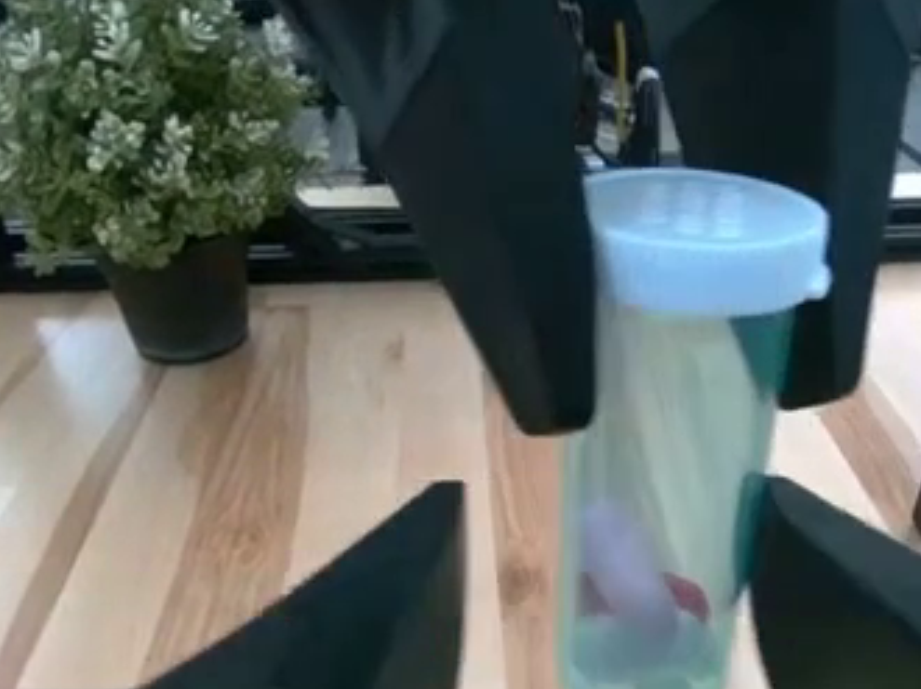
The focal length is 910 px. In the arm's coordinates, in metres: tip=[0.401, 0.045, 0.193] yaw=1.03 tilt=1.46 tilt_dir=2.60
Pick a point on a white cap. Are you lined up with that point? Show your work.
White cap: at (710, 235)
Spot straight below the gripper: (606, 515)
Error right in the picture ≈ 0.008 m
Error up in the picture ≈ -0.008 m (as if seen from straight overhead; perspective puts the point's pixel above the landing spot)
Picture right, in the arm's axes = (cos(yaw), sin(yaw)) = (cos(1.03), sin(1.03)) = (0.515, 0.857)
Picture up, in the arm's axes = (-sin(yaw), cos(yaw)) = (-0.857, 0.515)
Move = error right × picture right + error up × picture up = 0.008 × (0.515, 0.857) + (-0.008) × (-0.857, 0.515) = (0.011, 0.003) m
Goal = tip + move = (0.401, 0.045) + (0.011, 0.003) = (0.412, 0.048) m
Length of the move = √(0.011² + 0.003²) = 0.011 m
Lined up (within 0.02 m)? 0.011 < 0.02, so yes
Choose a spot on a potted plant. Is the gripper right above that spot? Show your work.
Potted plant: at (132, 96)
Spot straight below the gripper: (606, 515)
Error right in the picture ≈ -0.186 m
Error up in the picture ≈ 0.327 m
Picture right, in the arm's axes = (cos(yaw), sin(yaw)) = (cos(1.03), sin(1.03)) = (0.515, 0.857)
Picture up, in the arm's axes = (-sin(yaw), cos(yaw)) = (-0.857, 0.515)
Move = error right × picture right + error up × picture up = -0.186 × (0.515, 0.857) + 0.327 × (-0.857, 0.515) = (-0.376, 0.009) m
Goal = tip + move = (0.401, 0.045) + (-0.376, 0.009) = (0.025, 0.054) m
Length of the move = √((-0.376)² + 0.009²) = 0.376 m
Lined up (within 0.02 m)? 0.376 ≥ 0.02, so no
